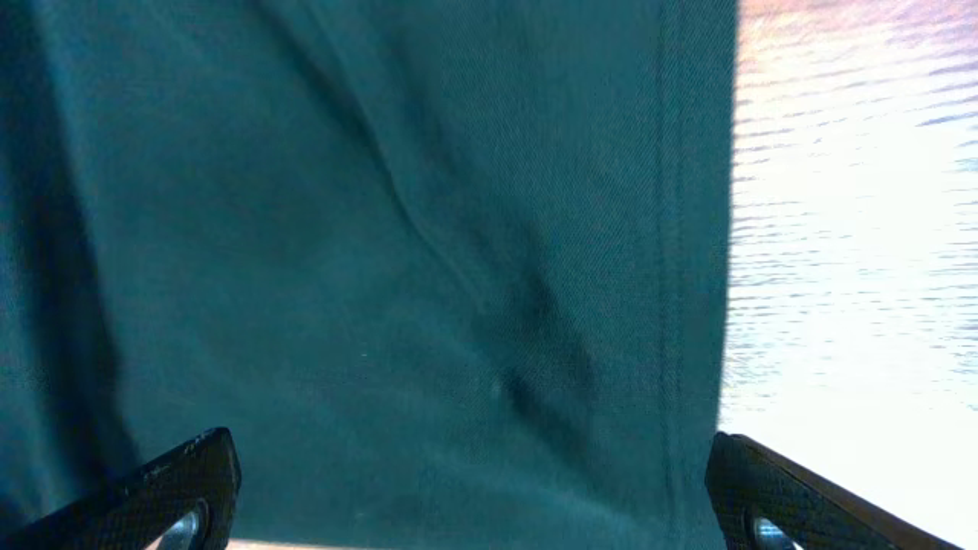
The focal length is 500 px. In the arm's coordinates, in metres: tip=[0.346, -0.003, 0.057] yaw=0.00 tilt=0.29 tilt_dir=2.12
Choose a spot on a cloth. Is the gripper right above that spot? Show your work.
Cloth: pixel (364, 216)
Going straight down, the gripper lands at: (516, 344)
Gap right in the image ≈ -0.050 m
Gap up in the image ≈ 0.041 m
Image right, in the arm's axes = (cos(yaw), sin(yaw)) = (cos(0.00), sin(0.00)) = (1.000, 0.000)
Image up, in the arm's axes = (-sin(yaw), cos(yaw)) = (0.000, 1.000)
Move = gap right × image right + gap up × image up = -0.050 × (1.000, 0.000) + 0.041 × (0.000, 1.000) = (-0.050, 0.041) m
Target = tip + move = (0.346, -0.003) + (-0.050, 0.041) = (0.296, 0.038) m
Length of the move = √((-0.050)² + 0.041²) = 0.065 m
Lined up (within 0.02 m)? 0.065 ≥ 0.02, so no
